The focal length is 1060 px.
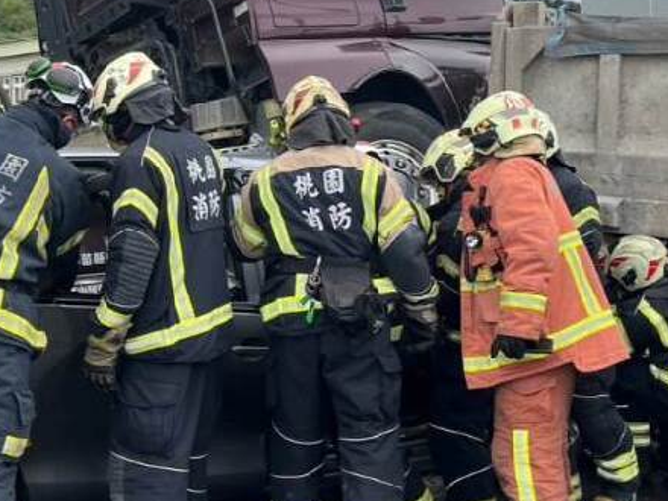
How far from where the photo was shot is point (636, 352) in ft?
15.4

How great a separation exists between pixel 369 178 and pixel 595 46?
1970 millimetres

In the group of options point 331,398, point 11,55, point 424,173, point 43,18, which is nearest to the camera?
point 331,398

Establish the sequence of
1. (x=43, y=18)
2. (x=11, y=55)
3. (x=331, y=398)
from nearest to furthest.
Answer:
1. (x=331, y=398)
2. (x=43, y=18)
3. (x=11, y=55)

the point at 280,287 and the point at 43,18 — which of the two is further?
the point at 43,18

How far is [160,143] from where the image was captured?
363cm

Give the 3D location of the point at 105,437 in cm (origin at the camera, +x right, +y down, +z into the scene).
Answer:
(-82, 67, 379)

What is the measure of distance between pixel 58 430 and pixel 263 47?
10.7 feet

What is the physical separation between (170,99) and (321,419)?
1273 millimetres

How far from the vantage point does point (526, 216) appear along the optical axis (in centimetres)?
362

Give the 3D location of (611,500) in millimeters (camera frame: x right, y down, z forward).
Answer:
(1127, 1016, 4363)

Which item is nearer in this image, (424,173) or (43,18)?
(424,173)

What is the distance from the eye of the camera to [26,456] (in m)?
3.67

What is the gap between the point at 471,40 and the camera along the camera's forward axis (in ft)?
24.5

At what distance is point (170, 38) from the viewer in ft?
23.5

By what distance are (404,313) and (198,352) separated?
2.67 feet

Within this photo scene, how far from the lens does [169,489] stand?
3.50 metres

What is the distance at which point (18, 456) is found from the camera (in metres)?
3.29

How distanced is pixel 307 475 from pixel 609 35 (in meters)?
2.70

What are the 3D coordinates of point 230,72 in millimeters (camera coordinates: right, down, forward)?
(-648, -1110, 6565)

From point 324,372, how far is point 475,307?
0.60 meters

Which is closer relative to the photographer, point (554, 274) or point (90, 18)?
point (554, 274)

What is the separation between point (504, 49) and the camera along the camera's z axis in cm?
571
